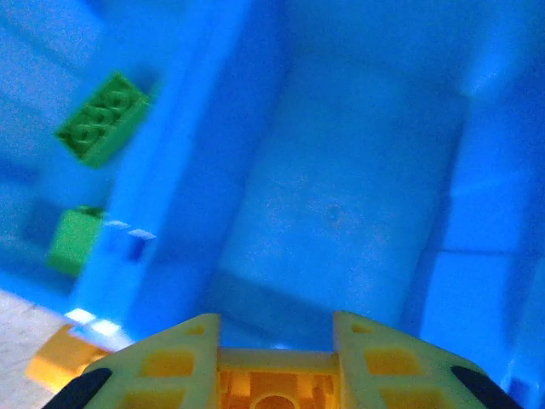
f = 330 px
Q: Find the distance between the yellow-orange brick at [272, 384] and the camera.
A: approx. 0.072 m
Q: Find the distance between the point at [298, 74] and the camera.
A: approx. 0.238 m
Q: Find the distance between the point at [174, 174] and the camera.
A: approx. 0.127 m
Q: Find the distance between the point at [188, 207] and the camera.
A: approx. 0.146 m
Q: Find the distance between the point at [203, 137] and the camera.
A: approx. 0.137 m
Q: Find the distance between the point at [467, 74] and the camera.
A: approx. 0.203 m
